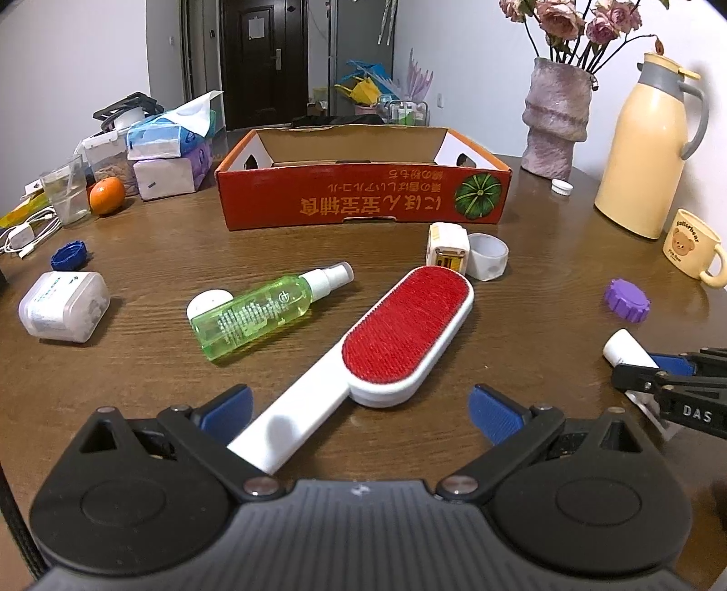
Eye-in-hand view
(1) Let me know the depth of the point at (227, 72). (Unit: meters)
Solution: ~3.501 meters.
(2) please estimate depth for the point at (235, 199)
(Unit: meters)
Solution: ~0.331 meters.
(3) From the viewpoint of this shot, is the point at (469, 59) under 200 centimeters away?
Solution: Yes.
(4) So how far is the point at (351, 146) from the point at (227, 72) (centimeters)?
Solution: ~447.9 centimeters.
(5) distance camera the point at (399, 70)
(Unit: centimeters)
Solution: ~230.9 centimeters.
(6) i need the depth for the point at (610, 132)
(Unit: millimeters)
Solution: ~605 millimeters.
